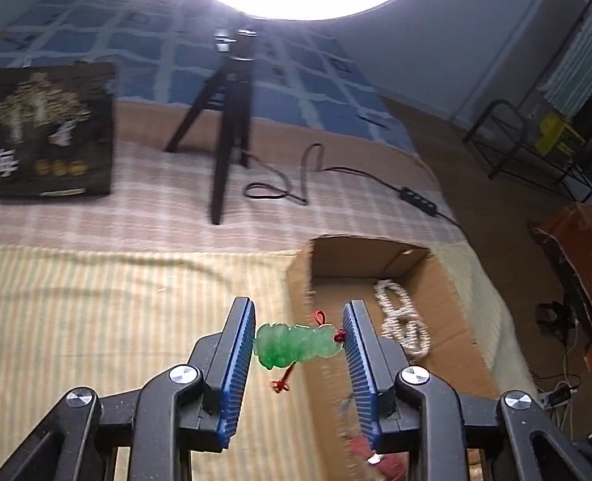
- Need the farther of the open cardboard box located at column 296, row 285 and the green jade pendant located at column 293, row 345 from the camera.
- The open cardboard box.
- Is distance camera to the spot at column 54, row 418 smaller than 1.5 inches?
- Nope.
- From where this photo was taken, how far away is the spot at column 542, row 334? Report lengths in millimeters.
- 1029 millimeters.
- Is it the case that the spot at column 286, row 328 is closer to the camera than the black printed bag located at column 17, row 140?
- Yep.
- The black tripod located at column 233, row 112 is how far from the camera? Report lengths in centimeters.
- 32.6 centimeters.
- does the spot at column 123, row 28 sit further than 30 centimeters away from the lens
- Yep.
